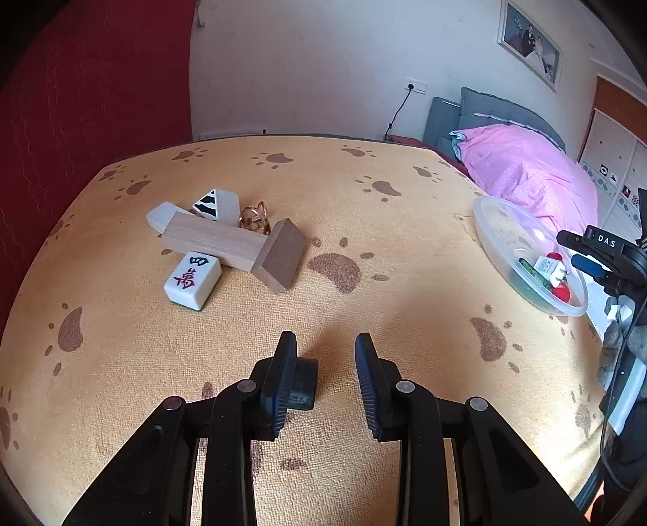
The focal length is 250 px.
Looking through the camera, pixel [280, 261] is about 17.8 centimetres away.
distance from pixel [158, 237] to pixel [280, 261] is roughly 13.8 centimetres
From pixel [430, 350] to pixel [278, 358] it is 12.1 centimetres.
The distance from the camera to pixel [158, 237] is 20.6 centimetres.
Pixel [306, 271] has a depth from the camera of 20.0 centimetres.
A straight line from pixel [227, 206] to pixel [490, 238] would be 27.1 centimetres long.
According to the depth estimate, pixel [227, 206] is 20.8 centimetres from the camera.
